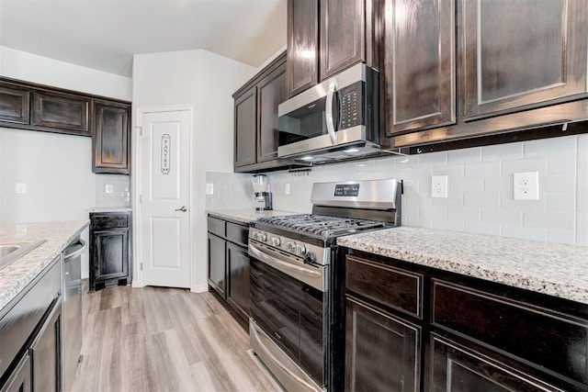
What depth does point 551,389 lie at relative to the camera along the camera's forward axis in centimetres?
63

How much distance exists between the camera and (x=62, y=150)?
3.24 m

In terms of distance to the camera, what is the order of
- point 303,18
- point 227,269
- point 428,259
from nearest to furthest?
1. point 428,259
2. point 303,18
3. point 227,269

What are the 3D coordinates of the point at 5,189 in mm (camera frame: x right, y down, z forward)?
(-3223, -72, 2926)

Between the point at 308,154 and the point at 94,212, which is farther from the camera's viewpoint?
the point at 94,212

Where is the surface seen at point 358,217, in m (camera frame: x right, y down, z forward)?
(0.43, 0.14, 1.75)

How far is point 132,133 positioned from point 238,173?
1.31 meters

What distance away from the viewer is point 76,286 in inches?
61.4

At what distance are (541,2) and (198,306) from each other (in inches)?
120

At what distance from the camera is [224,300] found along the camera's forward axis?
2514 millimetres

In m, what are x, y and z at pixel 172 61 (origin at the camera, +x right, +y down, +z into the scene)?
(-1.42, -1.57, 3.05)

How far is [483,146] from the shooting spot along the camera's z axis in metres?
1.26

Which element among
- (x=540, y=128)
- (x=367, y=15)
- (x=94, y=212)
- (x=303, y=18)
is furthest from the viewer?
(x=94, y=212)

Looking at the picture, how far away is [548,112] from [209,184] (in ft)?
9.44

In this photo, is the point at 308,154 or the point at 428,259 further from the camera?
the point at 308,154

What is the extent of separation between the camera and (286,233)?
148 centimetres

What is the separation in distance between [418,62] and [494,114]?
42 centimetres

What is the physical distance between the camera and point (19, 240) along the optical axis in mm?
1204

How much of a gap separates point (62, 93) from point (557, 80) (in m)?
4.16

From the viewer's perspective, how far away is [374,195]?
1.66 meters

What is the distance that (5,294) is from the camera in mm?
601

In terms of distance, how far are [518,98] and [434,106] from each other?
296 millimetres

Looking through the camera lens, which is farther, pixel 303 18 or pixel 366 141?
pixel 303 18
